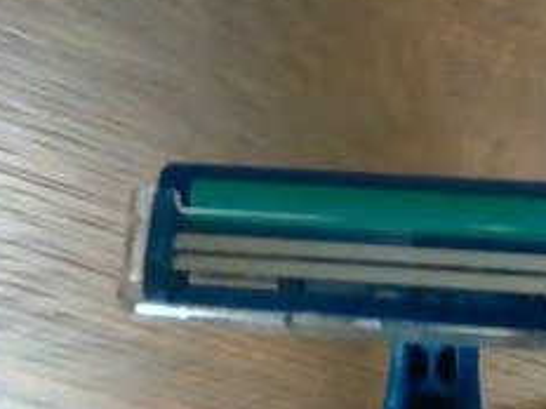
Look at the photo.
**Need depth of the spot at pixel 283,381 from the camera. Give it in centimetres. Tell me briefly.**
From the viewpoint of this photo, the spot at pixel 283,381 is 12.6 cm away.

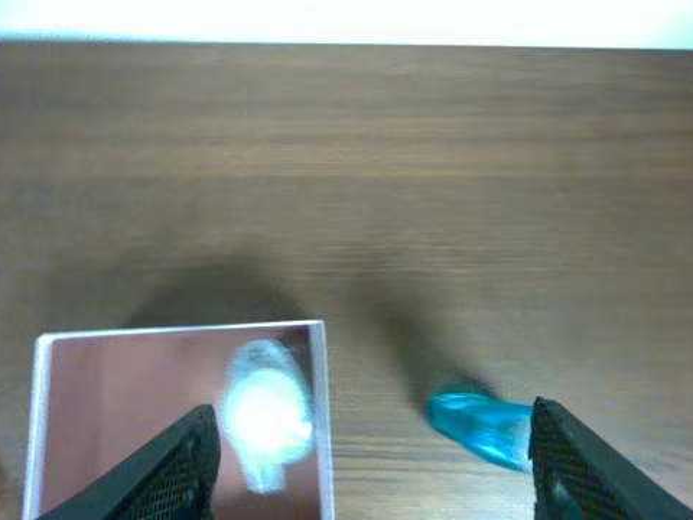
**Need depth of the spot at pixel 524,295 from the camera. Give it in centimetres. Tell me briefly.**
From the viewpoint of this photo, the spot at pixel 524,295 is 43.1 cm away.

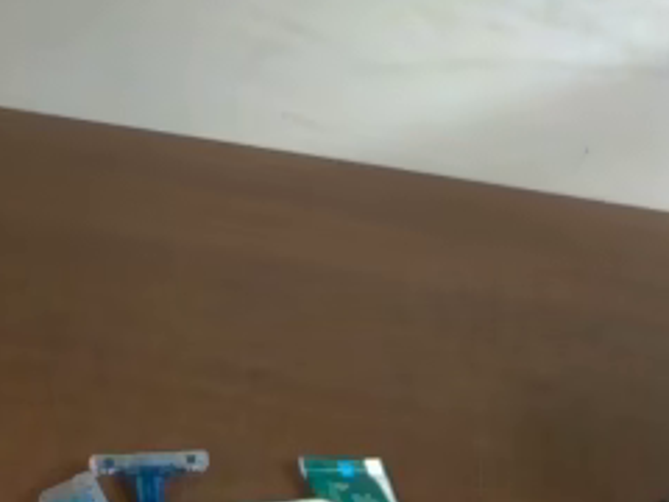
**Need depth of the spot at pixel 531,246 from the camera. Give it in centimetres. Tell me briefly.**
From the viewpoint of this photo, the spot at pixel 531,246 is 57.1 cm away.

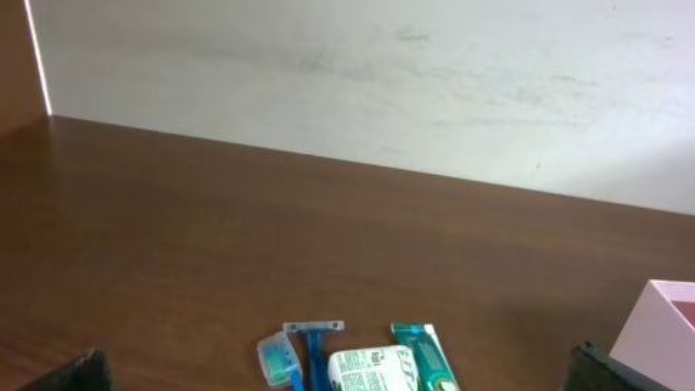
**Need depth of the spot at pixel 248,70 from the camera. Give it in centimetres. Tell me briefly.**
From the viewpoint of this photo, the spot at pixel 248,70 is 62.1 cm away.

